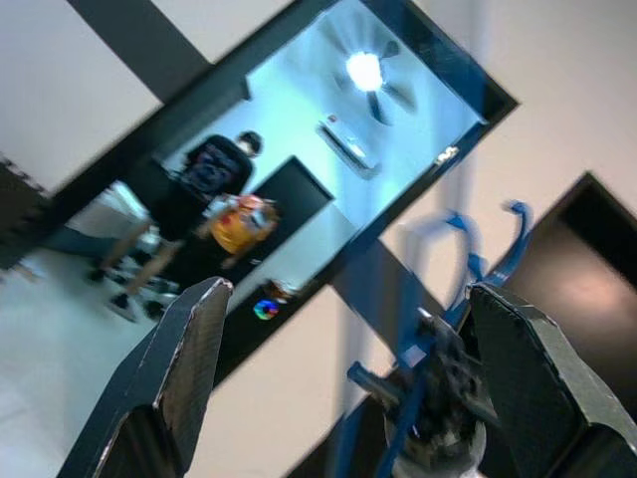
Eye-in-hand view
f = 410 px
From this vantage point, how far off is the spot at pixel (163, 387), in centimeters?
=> 6.7 centimetres
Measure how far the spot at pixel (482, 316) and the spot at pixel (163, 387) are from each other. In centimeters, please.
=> 7.7 centimetres
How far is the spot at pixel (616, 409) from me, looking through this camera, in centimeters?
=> 6.5 centimetres
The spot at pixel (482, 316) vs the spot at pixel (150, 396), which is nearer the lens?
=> The spot at pixel (150, 396)
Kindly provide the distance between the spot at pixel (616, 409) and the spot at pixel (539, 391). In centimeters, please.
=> 1.2 centimetres
